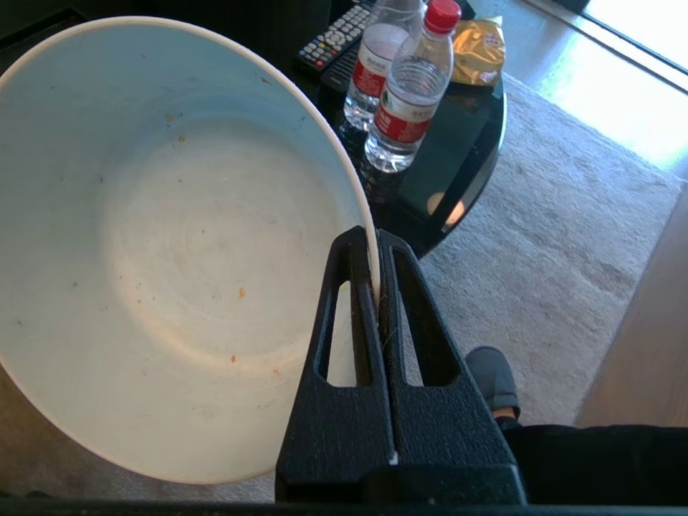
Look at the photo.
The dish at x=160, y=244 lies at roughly 6.6 inches from the camera.
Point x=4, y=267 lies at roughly 5.3 inches from the camera.
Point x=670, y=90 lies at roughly 61.3 inches from the camera.
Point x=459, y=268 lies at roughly 42.0 inches from the camera.
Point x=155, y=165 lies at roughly 6.3 inches from the camera.
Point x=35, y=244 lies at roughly 5.6 inches from the camera.
